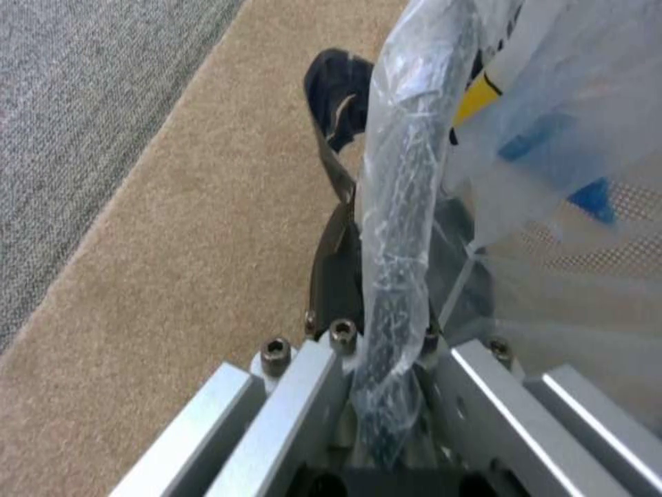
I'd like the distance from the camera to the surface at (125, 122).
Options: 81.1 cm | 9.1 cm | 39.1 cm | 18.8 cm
39.1 cm
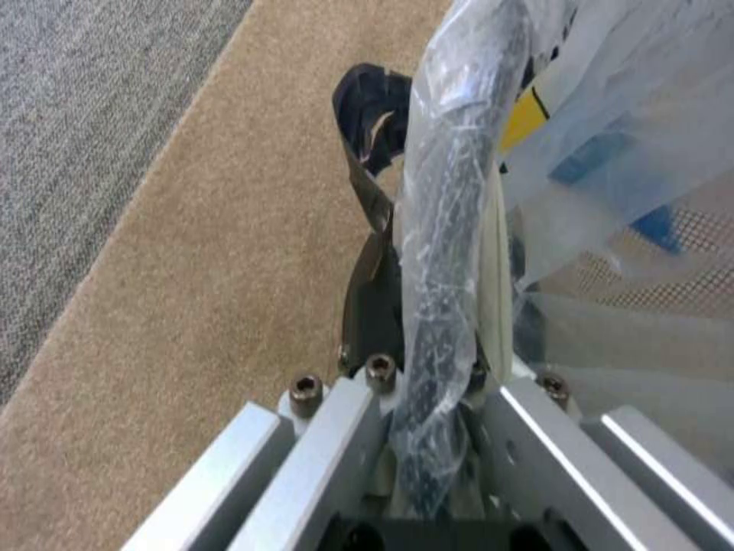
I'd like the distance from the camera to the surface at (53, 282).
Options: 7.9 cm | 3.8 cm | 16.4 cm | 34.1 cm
34.1 cm
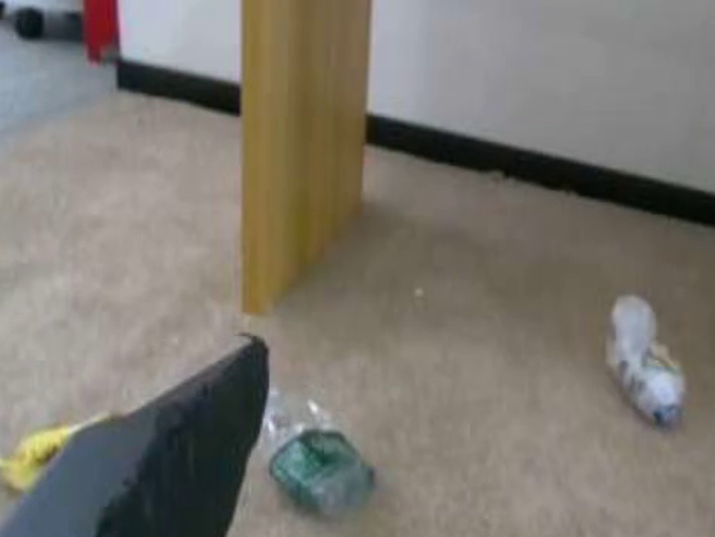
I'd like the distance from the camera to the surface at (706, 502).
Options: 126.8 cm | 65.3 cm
65.3 cm
